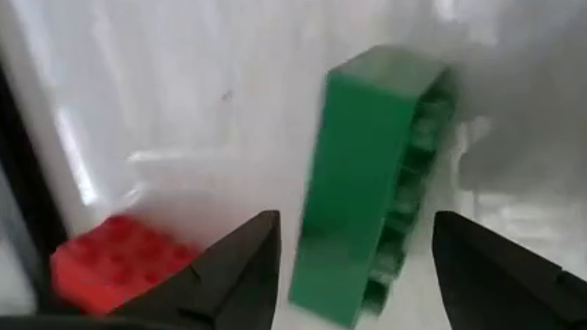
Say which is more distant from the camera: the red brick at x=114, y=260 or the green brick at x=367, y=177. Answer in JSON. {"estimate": "red brick"}
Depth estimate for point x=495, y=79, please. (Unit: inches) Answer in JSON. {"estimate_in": 4}
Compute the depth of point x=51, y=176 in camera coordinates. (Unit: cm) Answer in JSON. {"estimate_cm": 21}
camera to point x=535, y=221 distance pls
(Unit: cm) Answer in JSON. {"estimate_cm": 12}
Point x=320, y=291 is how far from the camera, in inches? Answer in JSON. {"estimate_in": 4}
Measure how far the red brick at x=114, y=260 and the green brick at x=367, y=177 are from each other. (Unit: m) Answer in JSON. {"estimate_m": 0.12}
